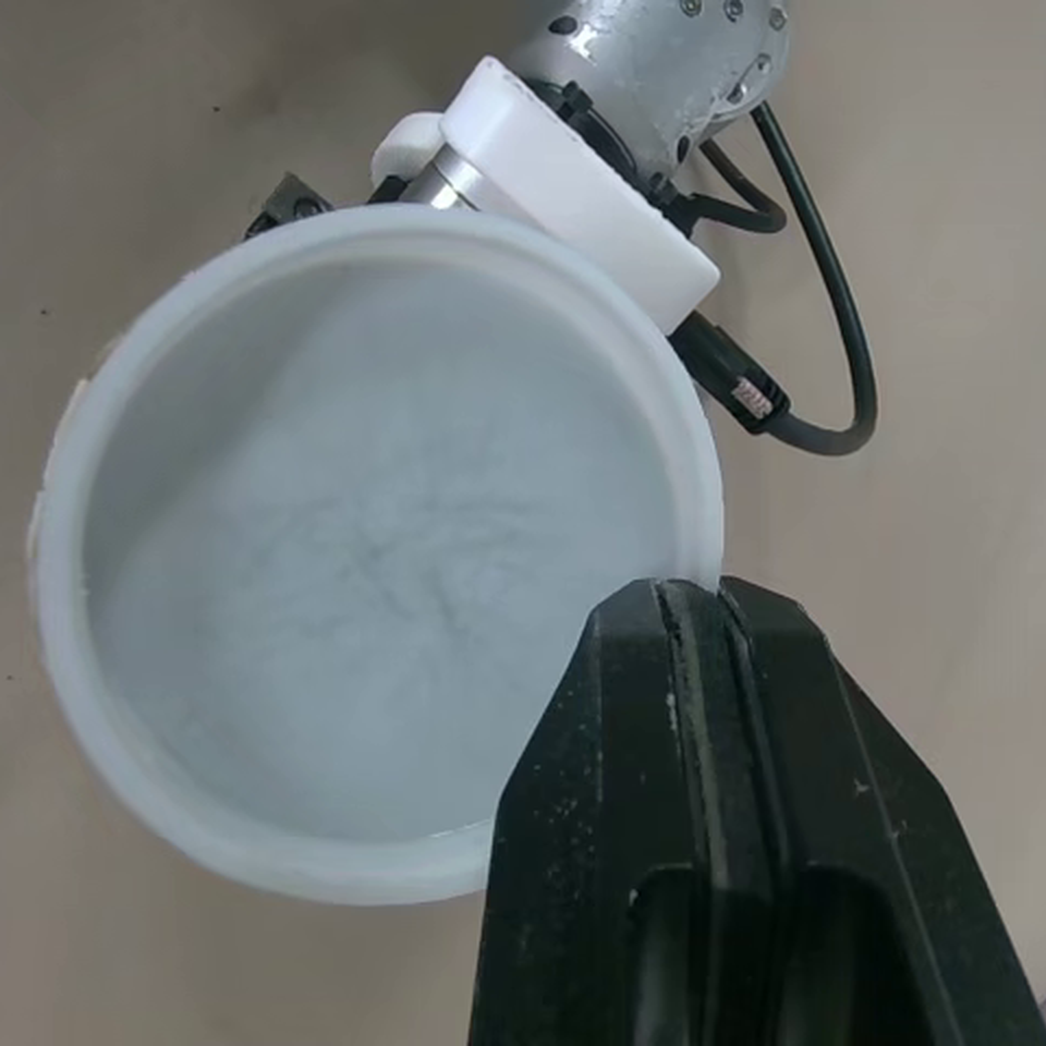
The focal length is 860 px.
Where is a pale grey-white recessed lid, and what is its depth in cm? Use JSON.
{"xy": [354, 484], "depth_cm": 10.9}
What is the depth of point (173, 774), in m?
0.088
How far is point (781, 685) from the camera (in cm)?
6.9
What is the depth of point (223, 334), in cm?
8.9
